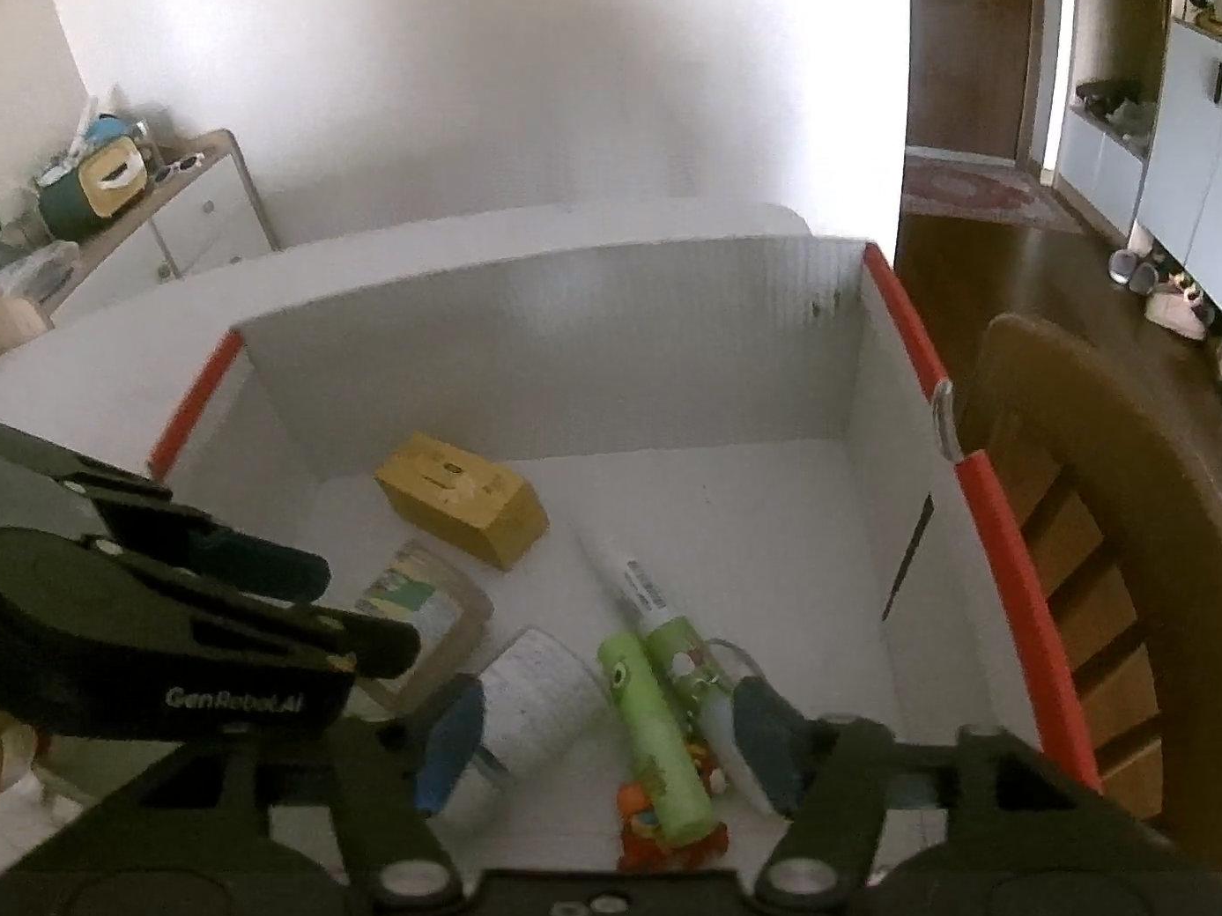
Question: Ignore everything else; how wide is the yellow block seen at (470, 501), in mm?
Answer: Around 39 mm, I'd say.

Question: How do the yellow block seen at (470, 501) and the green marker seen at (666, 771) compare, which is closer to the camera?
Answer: The green marker, I think.

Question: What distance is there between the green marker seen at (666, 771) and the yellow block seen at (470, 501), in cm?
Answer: Approximately 13.5 cm.

